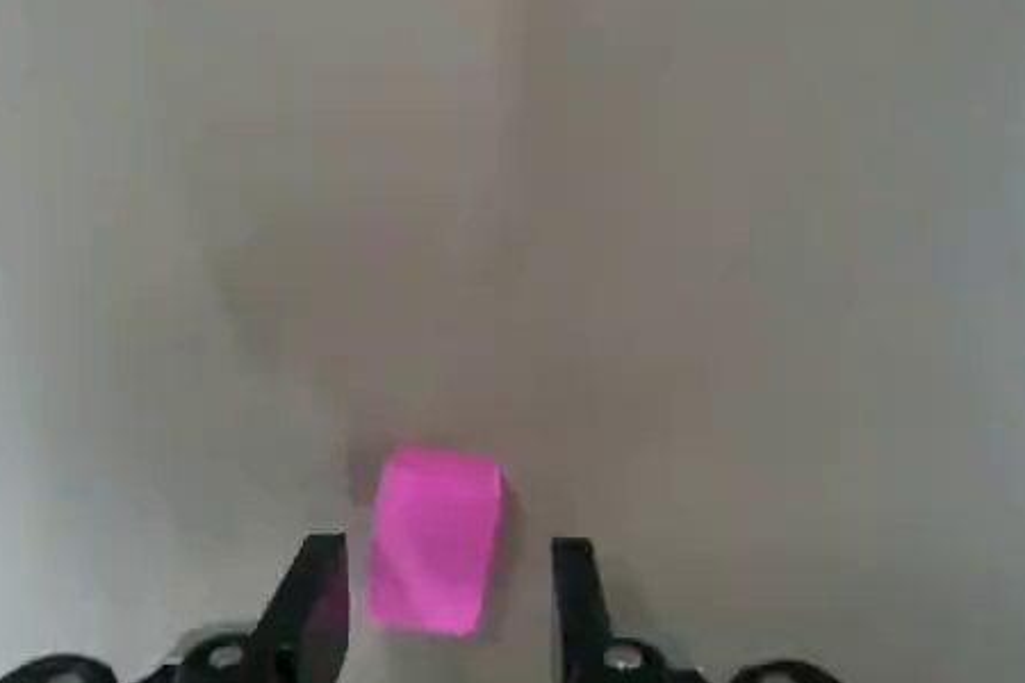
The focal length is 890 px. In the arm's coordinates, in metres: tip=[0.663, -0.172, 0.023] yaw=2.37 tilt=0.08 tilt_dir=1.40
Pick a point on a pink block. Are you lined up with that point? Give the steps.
Pink block: at (436, 511)
Where the gripper would land: (453, 546)
Error right in the image ≈ -0.003 m
Error up in the image ≈ 0.007 m
Image right, in the arm's axes = (cos(yaw), sin(yaw)) = (cos(2.37), sin(2.37)) = (-0.717, 0.697)
Image up, in the arm's axes = (-sin(yaw), cos(yaw)) = (-0.697, -0.717)
Move = error right × image right + error up × image up = -0.003 × (-0.717, 0.697) + 0.007 × (-0.697, -0.717) = (-0.003, -0.007) m
Target = tip + move = (0.663, -0.172) + (-0.003, -0.007) = (0.660, -0.179) m
Distance to move = √((-0.003)² + (-0.007)²) = 0.008 m
Lined up (within 0.02 m)? 0.008 < 0.02, so yes
